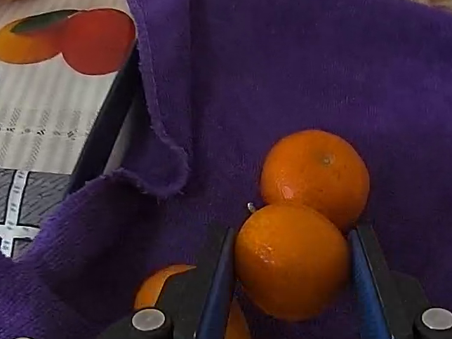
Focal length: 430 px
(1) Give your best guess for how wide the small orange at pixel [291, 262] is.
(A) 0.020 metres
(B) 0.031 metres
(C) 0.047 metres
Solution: B
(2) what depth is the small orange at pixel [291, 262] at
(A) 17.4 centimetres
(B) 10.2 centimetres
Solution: B
